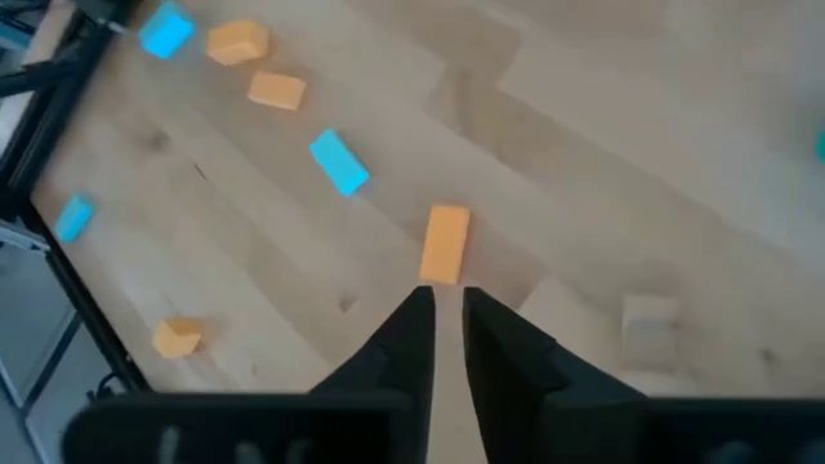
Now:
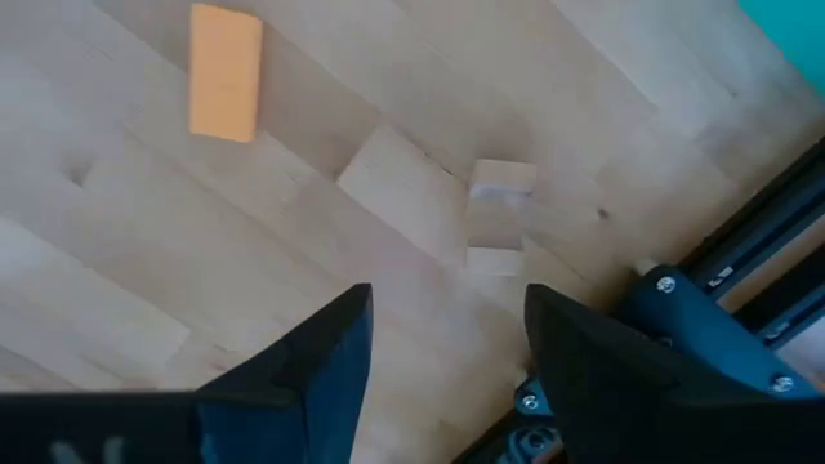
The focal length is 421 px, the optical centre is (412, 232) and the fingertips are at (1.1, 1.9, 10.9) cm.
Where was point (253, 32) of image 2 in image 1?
[465, 217]
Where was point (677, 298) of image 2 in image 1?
out of view
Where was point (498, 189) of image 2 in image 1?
[644, 319]
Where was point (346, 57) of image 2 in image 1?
[524, 231]
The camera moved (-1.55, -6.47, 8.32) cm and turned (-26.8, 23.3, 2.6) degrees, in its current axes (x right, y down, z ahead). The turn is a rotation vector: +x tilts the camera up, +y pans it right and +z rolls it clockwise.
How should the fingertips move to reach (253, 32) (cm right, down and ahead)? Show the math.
Same point in image 1: (465, 217)
Lens distortion: small
Corrected for the turn = (465, 217) rotated by (26.8, -23.3, -2.6) degrees = (276, -6)
Parallax in y = -6 − 32 = -38 px
Pixels from centre = -6 − 232 = -238 px
Depth = (focal length × move down − pixels from centre × move ahead) ÷ parallax = (421 × (-6.47) − (-238) × 8.32) ÷ (-38) = (-2723.87 − (-1980.16)) ÷ (-38) = -743.71 ÷ (-38) = 19.6 cm
Right of the camera = (x − centre x) × depth ÷ focal length = (253 − 412) × 19.6 ÷ 421 = -7.4 cm
Down from the camera = (y − centre y) × depth ÷ focal length = (32 − 232) × 19.6 ÷ 421 = -9.3 cm
Offset = (right, down, depth) − fingertips = (-7.4, -9.3, 19.6) − (1.1, 1.9, 10.9) = (-8.5, -11.2, 8.7) cm
Is that point where the fingertips would close? no
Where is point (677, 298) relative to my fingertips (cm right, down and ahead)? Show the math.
Same point in image 1: out of view, so can't triangulate
Estimated depth ≈ 22.6 cm
Right of the camera ≈ 14.4 cm
Down from the camera ≈ 3.6 cm
Offset = (right, down, depth) − fingertips = (14.4, 3.6, 22.6) − (1.1, 1.9, 10.9) = (13.3, 1.7, 11.7) cm
Is that point where the fingertips would close? no
